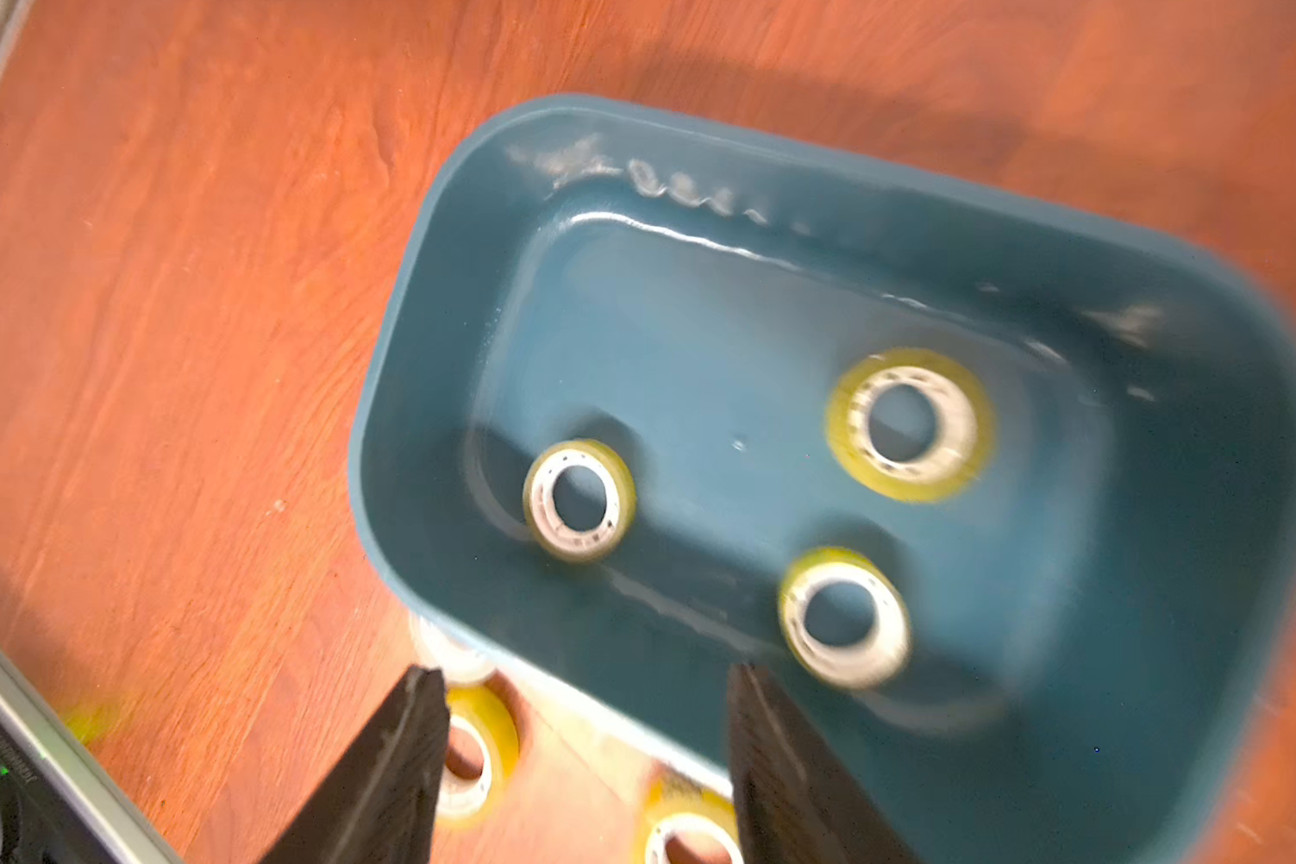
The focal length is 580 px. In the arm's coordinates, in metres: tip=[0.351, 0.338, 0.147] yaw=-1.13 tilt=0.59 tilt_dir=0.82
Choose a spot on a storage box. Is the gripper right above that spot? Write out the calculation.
Storage box: at (685, 283)
Going straight down, the gripper lands at: (683, 541)
Offset right in the picture ≈ 0.002 m
Offset up in the picture ≈ 0.095 m
Picture right, in the arm's axes = (cos(yaw), sin(yaw)) = (cos(-1.13), sin(-1.13)) = (0.427, -0.904)
Picture up, in the arm's axes = (-sin(yaw), cos(yaw)) = (0.904, 0.427)
Move = offset right × picture right + offset up × picture up = 0.002 × (0.427, -0.904) + 0.095 × (0.904, 0.427) = (0.087, 0.039) m
Target = tip + move = (0.351, 0.338) + (0.087, 0.039) = (0.438, 0.377) m
Distance to move = √(0.087² + 0.039²) = 0.095 m
Lined up (within 0.02 m)? 0.095 ≥ 0.02, so no
